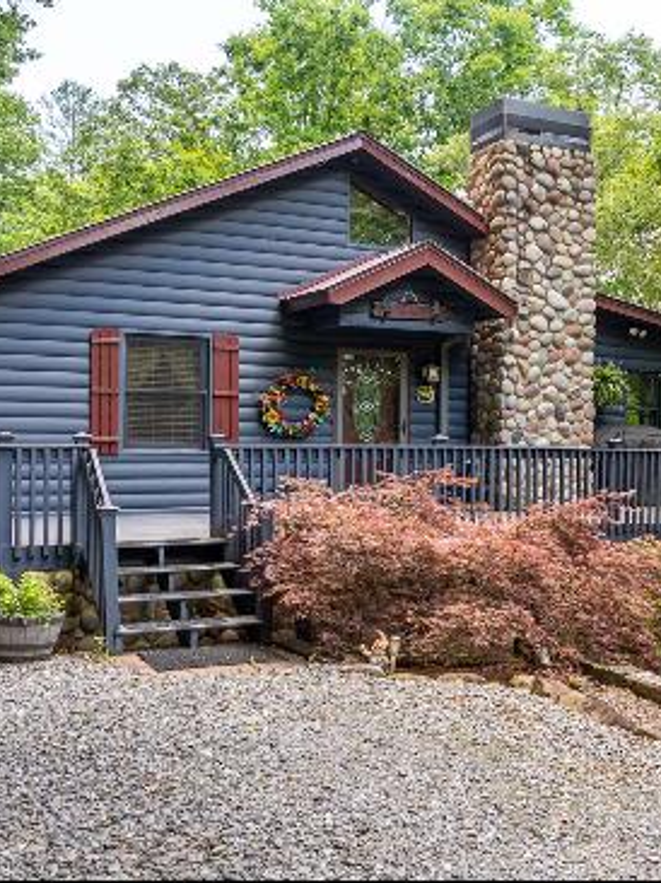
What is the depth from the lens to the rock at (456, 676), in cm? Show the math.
Opposite edges: (434, 676), (485, 679)
Actual size across the view ≈ 35.9 cm
Size in the image = √((485 − 434)² + (679 − 676)²) = 51 px
Focal length ≈ 1000 px
Depth = focal length × actual size / size in the image = 1000 × 35.9 / 51 = 703.9 cm
